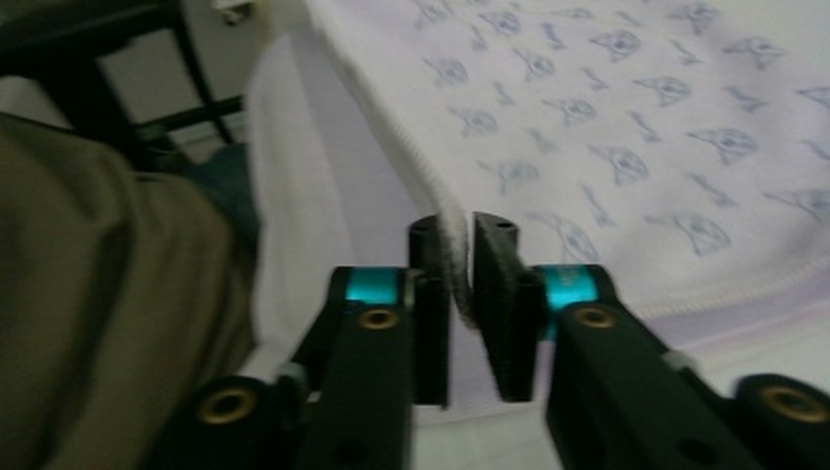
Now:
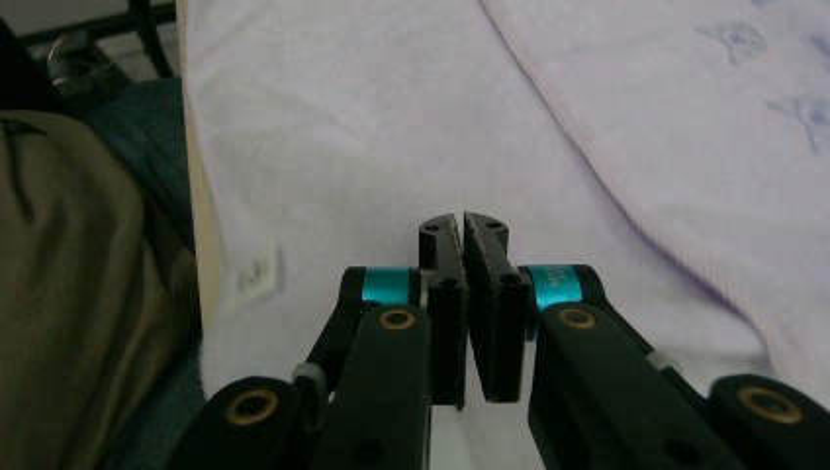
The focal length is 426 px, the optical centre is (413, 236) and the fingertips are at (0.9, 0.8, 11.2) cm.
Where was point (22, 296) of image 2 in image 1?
[150, 289]
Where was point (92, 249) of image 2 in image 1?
[197, 261]
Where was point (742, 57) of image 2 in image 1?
[672, 101]
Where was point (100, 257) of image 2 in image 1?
[202, 268]
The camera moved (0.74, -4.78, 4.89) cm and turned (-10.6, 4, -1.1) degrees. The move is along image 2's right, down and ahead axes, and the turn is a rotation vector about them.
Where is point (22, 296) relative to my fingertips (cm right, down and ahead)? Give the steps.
In image 1: (150, 289)
Lens distortion: small
With the camera's turn undone = (150, 289) rotated by (10.6, -4, 1.1) degrees = (108, 205)
Parallax in y = 205 - 296 = -91 px
Pixels from centre = 205 - 236 = -31 px
Depth = (focal length * move down - pixels from centre * move ahead) / parallax = (426 * (-4.78) - (-31) * 4.89) / (-91) = (-2036.28 - (-151.59)) / (-91) = -1884.69 / (-91) = 20.7 cm
Right of the camera: about -19.2 cm
Down from the camera: about 3.0 cm
From the fingertips = (right, down, depth) - fingertips = (-19.2, 3.0, 20.7) - (0.9, 0.8, 11.2) = (-20.1, 2.2, 9.5) cm
Would the fingertips close on that exact spot? no
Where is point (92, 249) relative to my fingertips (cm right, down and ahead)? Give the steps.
In image 1: (197, 261)
Lens distortion: small
With the camera's turn undone = (197, 261) rotated by (10.6, -4, 1.1) degrees = (157, 177)
Parallax in y = 177 - 249 = -72 px
Pixels from centre = 177 - 236 = -59 px
Depth = (focal length * move down - pixels from centre * move ahead) / parallax = (426 * (-4.78) - (-59) * 4.89) / (-72) = (-2036.28 - (-288.51)) / (-72) = -1747.77 / (-72) = 24.3 cm
Right of the camera: about -18.5 cm
Down from the camera: about 0.8 cm
From the fingertips = (right, down, depth) - fingertips = (-18.5, 0.8, 24.3) - (0.9, 0.8, 11.2) = (-19.4, 0.0, 13.1) cm
Would the fingertips close on that exact spot? no
